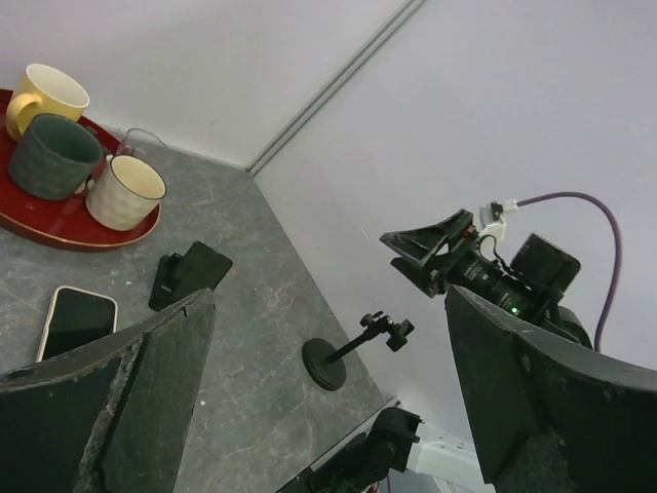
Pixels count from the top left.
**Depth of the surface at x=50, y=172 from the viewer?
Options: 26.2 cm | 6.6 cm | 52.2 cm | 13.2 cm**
52.2 cm

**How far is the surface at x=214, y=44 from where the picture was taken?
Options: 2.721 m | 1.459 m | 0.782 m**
0.782 m

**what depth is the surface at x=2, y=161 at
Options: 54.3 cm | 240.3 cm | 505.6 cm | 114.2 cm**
54.3 cm

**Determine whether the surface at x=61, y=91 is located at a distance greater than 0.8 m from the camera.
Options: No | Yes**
No

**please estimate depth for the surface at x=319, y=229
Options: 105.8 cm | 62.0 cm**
105.8 cm

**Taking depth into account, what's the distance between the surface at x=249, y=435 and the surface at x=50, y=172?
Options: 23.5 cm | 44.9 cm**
44.9 cm

